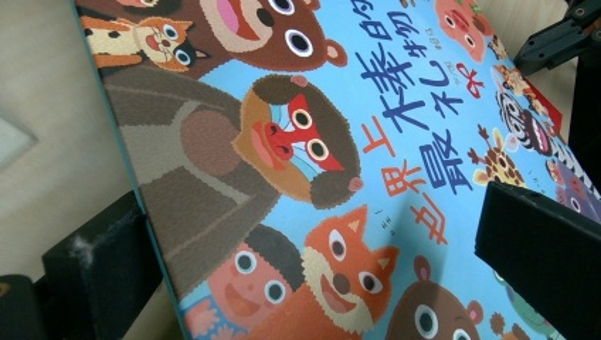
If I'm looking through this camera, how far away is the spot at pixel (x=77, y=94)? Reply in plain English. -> The distance between the lens and the spot at pixel (x=77, y=94) is 5.0 inches.
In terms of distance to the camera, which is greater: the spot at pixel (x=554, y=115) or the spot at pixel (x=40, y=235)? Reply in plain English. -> Given the spot at pixel (x=554, y=115) and the spot at pixel (x=40, y=235), the farther one from the lens is the spot at pixel (x=554, y=115).
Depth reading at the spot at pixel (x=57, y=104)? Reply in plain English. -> The spot at pixel (x=57, y=104) sits 4.9 inches from the camera.
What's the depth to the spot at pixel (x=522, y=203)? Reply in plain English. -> The distance from the camera to the spot at pixel (x=522, y=203) comes out to 3.0 inches.
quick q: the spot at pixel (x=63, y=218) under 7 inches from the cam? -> yep
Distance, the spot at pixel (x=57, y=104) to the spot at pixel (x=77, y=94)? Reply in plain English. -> The distance of the spot at pixel (x=57, y=104) from the spot at pixel (x=77, y=94) is about 0.3 inches.
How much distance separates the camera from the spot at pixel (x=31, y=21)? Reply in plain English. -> The z-distance from the camera to the spot at pixel (x=31, y=21) is 5.1 inches.
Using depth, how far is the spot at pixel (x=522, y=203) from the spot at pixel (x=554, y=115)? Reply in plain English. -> As the crow flies, the spot at pixel (x=522, y=203) to the spot at pixel (x=554, y=115) is 10.5 inches.
